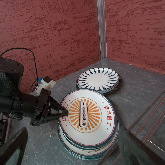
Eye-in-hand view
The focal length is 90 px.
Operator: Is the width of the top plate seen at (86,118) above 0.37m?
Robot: Nope.
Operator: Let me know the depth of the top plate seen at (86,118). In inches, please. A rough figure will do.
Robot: 12in.
